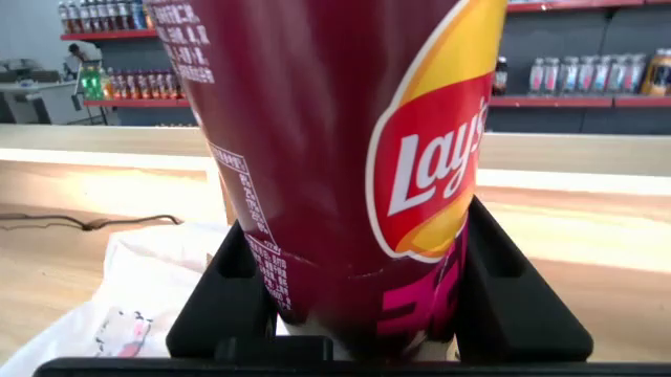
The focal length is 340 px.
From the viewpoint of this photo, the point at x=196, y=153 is 45 cm away.
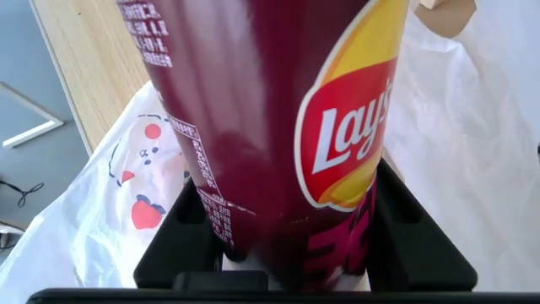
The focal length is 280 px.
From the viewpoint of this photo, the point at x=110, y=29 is 33 cm away.
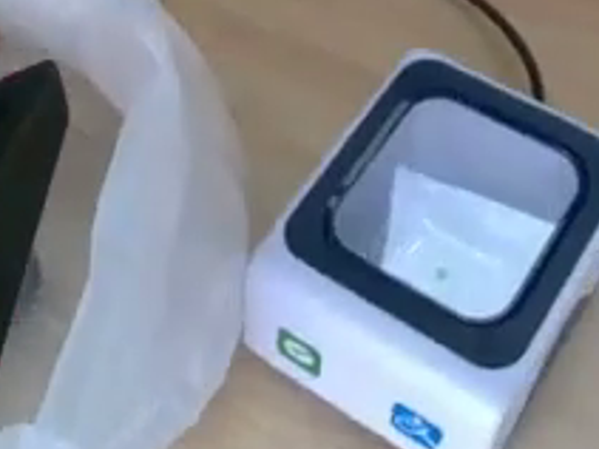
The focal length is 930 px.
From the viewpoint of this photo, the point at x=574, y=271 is 27 cm away.
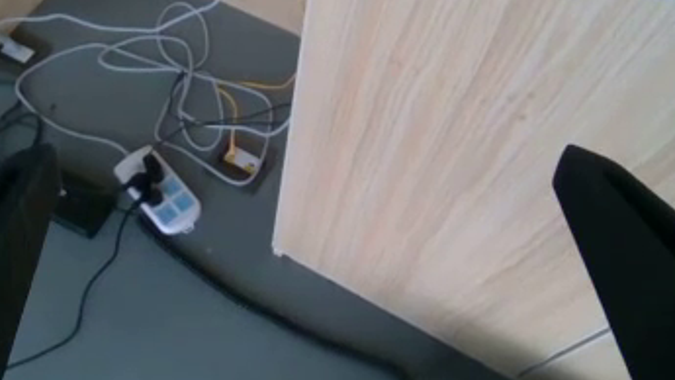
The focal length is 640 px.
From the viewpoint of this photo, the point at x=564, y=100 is 55 cm away.
